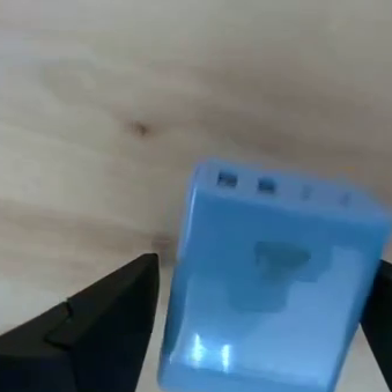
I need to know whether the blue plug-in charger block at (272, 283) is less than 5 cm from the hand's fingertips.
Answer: yes
